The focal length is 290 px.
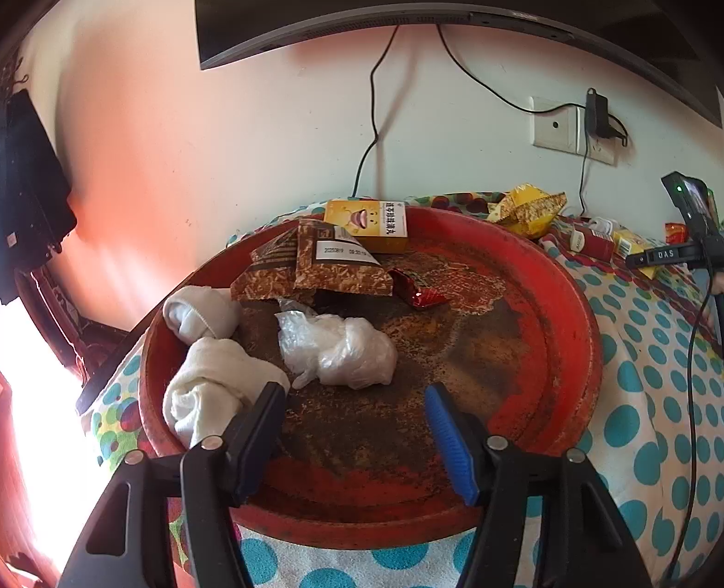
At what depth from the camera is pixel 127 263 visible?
76.0cm

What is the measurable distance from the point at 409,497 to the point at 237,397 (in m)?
0.089

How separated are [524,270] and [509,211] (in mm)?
106

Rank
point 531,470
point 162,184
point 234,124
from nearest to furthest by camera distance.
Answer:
point 531,470 < point 234,124 < point 162,184

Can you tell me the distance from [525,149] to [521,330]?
34.4 cm

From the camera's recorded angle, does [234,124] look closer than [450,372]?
No

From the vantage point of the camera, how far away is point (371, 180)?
458 mm

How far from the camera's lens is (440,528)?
6.3 cm

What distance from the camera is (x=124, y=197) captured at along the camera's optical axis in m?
0.597

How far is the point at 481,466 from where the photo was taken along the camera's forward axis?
6.3cm

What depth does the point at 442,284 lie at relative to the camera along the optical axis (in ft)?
0.803

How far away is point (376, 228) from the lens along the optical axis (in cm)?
27.8

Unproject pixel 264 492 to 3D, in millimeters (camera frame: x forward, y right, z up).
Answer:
(106, -47, -95)

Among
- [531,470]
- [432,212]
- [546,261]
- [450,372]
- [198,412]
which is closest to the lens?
[531,470]

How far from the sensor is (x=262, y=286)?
0.185 metres

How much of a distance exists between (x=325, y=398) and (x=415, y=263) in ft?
0.560

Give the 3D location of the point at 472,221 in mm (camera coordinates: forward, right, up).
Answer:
(273, 114, 77)

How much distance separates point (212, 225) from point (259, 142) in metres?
0.239

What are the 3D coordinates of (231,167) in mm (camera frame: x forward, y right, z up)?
(495, -263, 262)

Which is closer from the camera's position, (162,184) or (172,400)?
(172,400)

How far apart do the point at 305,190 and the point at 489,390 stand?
18.16 inches

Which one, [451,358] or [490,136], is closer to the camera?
[451,358]

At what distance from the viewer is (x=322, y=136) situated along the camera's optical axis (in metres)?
0.430
